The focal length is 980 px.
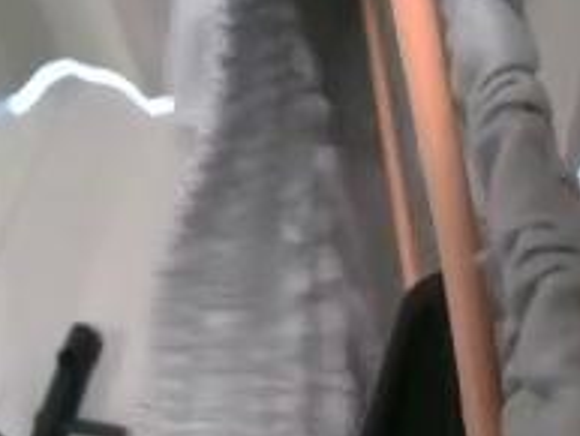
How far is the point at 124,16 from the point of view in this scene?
1.351 metres

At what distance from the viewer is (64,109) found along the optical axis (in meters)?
1.471

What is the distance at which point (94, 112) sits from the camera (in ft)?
4.799

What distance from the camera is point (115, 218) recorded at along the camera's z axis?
1365 millimetres

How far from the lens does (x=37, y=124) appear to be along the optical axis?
146.2cm

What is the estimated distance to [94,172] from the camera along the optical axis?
55.45 inches

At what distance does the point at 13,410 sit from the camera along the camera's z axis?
1.230 m

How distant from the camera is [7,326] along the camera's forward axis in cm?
129.3

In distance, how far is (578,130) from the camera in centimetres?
122.1
